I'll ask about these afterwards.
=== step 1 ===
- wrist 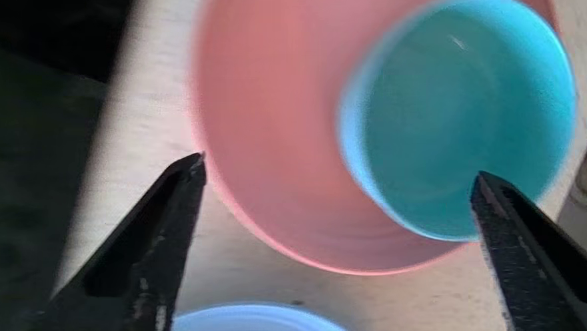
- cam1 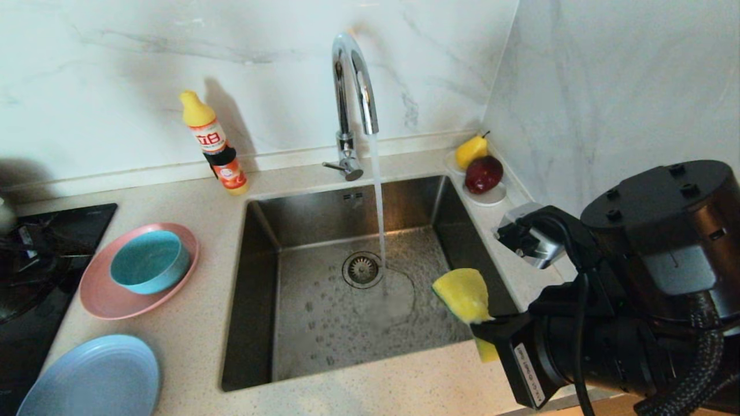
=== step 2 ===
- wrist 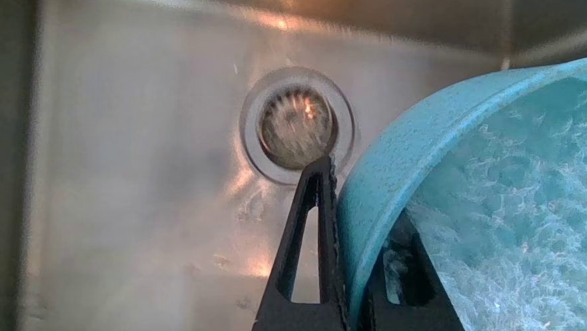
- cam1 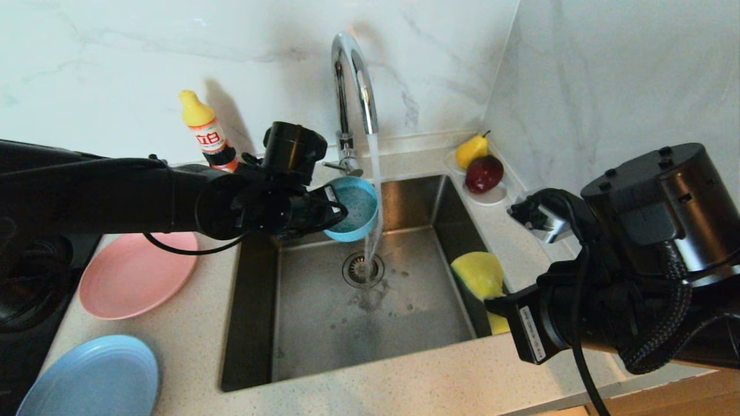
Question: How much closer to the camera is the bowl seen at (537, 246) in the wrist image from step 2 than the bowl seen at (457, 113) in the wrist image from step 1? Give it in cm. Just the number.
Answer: 9.8

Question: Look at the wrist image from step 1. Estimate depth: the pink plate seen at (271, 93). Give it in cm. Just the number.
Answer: 22.9

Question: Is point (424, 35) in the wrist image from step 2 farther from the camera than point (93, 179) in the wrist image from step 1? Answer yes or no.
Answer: yes

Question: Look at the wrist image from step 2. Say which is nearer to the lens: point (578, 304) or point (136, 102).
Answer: point (578, 304)

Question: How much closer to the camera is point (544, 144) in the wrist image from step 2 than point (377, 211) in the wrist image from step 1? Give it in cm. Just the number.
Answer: 10.8

